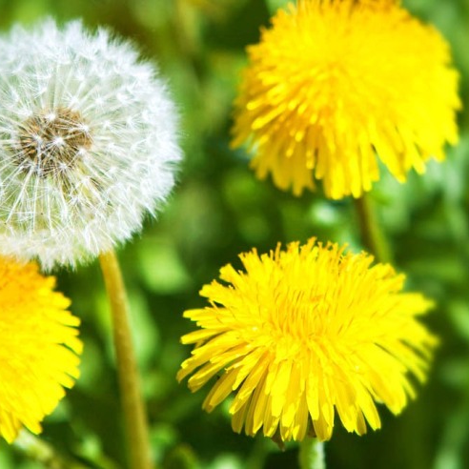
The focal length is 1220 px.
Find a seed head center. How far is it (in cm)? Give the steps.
Location: (52, 140)
Opposite edges: (16, 156), (86, 125)
Size in the image = sqrt((86 - 16)**2 + (156 - 125)**2) = 77 px
True size ~ 1.3 cm
Distance = focal length * true size / size in the image = 1220 * 1.3 / 77 = 20.6 cm
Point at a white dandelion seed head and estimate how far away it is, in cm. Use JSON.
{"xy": [51, 143], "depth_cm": 20.8}
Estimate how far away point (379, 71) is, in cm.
21.5
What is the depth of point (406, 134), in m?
0.22
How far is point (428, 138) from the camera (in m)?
0.22
